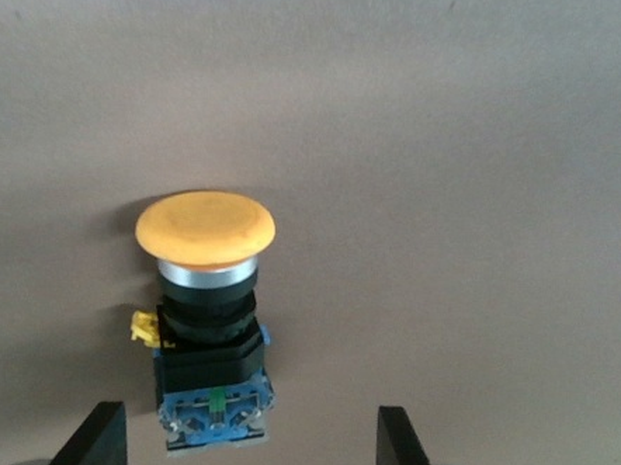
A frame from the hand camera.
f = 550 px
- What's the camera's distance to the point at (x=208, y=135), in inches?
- 6.3 in
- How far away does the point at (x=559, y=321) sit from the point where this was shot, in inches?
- 9.3 in
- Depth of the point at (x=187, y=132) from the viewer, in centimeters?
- 15.7 cm
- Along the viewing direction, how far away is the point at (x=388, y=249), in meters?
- 0.195 m
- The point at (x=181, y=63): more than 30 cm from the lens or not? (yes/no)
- no
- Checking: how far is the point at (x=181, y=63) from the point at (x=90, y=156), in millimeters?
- 37 mm
